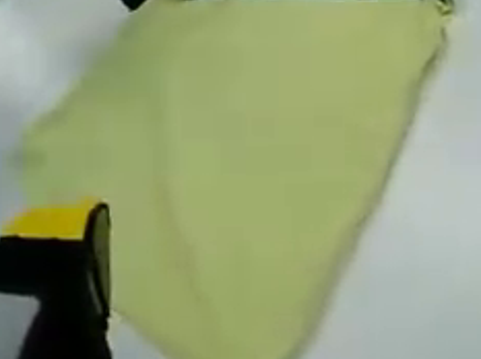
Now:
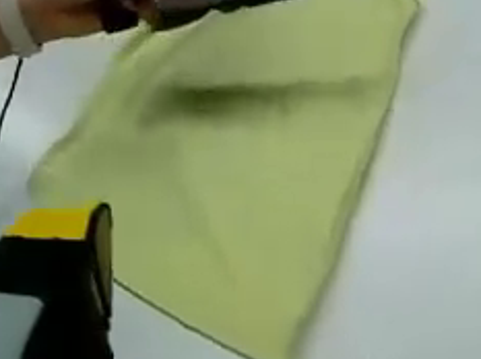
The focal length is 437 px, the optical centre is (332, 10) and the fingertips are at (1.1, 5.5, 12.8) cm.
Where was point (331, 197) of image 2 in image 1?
[333, 224]
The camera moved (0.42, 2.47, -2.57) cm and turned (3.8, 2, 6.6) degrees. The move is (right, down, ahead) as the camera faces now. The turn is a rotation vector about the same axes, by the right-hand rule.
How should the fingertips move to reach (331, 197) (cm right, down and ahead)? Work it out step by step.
Match in image 1: (333, 224)
Lens distortion: too large to triangulate
Depth ≈ 18.6 cm
Right of the camera ≈ -0.1 cm
Down from the camera ≈ 8.5 cm
Offset = (right, down, depth) − fingertips = (-0.1, 8.5, 18.6) − (1.1, 5.5, 12.8) = (-1.2, 3.0, 5.8) cm
Would closing now pinch that exact spot? no
